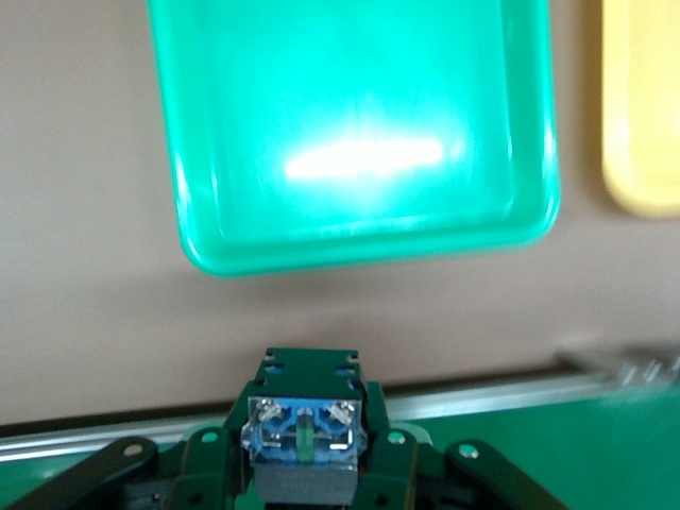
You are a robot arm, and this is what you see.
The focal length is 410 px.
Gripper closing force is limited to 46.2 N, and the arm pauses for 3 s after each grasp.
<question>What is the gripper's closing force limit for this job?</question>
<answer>The gripper's closing force is limited to 46.2 N.</answer>
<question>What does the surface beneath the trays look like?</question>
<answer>A plain beige-grey surface</answer>
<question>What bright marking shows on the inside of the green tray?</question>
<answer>A white streak of glare</answer>
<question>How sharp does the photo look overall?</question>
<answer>Somewhat soft and blurry</answer>
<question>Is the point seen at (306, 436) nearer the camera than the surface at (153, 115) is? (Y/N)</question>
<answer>Y</answer>
